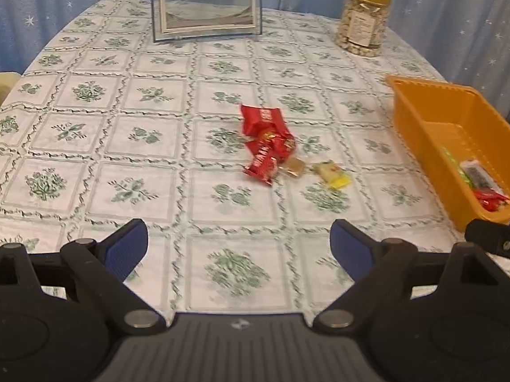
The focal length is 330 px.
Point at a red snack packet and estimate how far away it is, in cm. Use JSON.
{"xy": [264, 165], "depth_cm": 35.4}
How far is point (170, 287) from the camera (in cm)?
25.3
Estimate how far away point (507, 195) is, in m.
0.38
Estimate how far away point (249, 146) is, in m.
0.40
